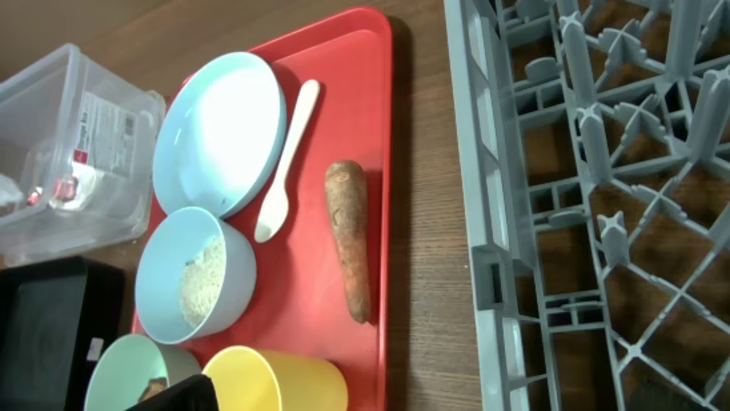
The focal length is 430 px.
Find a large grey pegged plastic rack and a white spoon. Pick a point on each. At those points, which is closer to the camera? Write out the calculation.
Large grey pegged plastic rack: at (513, 22), depth ≈ 31.1 cm
White spoon: at (276, 206), depth ≈ 38.5 cm
Compare the depths: 31.1 < 38.5
Answer: large grey pegged plastic rack
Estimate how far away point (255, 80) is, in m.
0.426
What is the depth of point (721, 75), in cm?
17.3
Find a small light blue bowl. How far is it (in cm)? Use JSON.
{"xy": [191, 227], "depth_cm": 39.0}
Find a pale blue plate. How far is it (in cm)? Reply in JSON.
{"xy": [217, 151], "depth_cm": 45.2}
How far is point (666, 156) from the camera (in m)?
0.247
